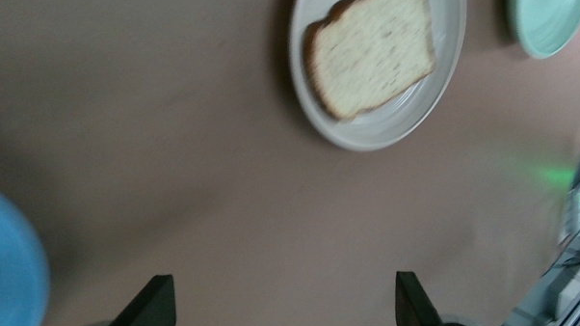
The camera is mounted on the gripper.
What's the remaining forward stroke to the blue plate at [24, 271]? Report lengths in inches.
2 in more.
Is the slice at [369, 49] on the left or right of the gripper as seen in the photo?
Right, I think.
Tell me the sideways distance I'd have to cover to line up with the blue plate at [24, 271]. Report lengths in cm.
My estimate is 16 cm left.
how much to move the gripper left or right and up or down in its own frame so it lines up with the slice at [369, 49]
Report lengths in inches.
The gripper should go 2 in right and 5 in up.
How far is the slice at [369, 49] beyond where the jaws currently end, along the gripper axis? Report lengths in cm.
Roughly 17 cm.
